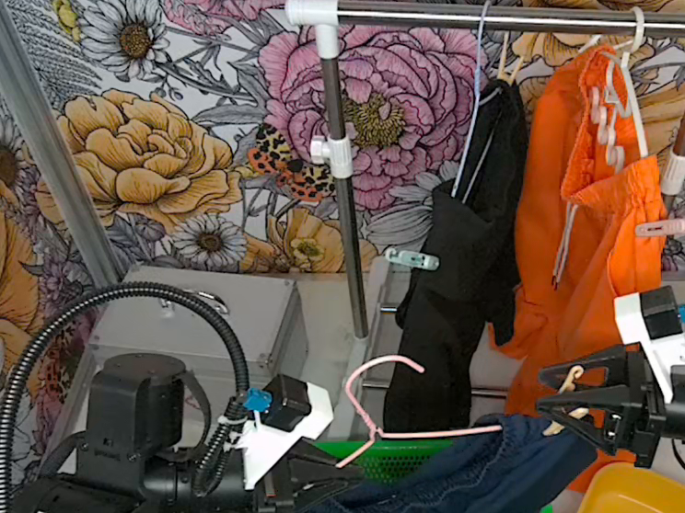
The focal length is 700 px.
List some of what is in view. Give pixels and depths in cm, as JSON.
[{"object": "white hanger", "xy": [633, 101], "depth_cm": 70.4}, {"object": "pink clothespin", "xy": [647, 228], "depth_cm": 67.5}]
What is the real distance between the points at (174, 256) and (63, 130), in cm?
27.3
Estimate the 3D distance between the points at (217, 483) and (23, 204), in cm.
69.7
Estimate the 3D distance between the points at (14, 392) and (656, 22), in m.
0.637
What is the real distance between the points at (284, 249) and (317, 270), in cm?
7.5
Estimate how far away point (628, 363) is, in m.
0.605
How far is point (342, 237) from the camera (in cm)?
93.8
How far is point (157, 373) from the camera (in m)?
0.506
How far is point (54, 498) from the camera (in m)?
0.458
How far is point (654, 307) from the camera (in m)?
0.542
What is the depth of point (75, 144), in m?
1.061
